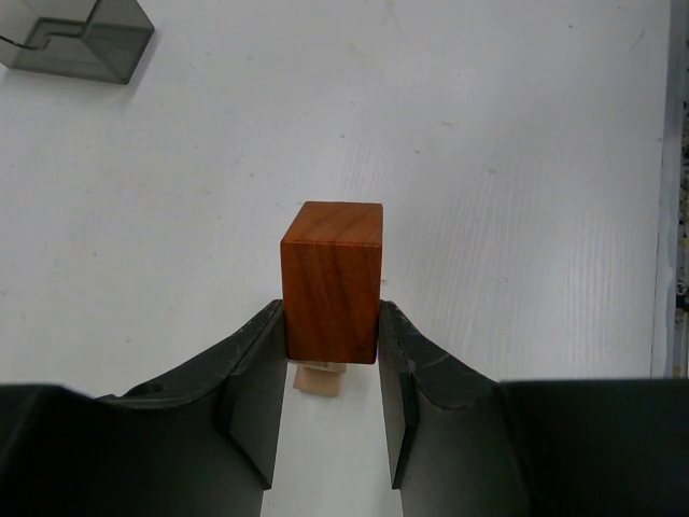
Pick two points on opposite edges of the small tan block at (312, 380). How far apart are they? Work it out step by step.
Real size ≈ 3.0 cm
Opposite edges: (296, 377), (340, 386)
Size in the image = √((340 - 296)² + (386 - 377)²) = 45 px
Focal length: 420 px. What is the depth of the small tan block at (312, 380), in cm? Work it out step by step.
Depth = focal length × real size / size in the image = 420 × 3.0 / 45 = 28.0 cm
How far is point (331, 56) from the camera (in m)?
0.377
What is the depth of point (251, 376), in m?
0.093
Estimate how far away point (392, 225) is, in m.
0.319
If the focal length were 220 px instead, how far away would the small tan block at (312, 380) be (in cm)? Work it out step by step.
Depth = focal length × real size / size in the image = 220 × 3.0 / 45 = 14.7 cm
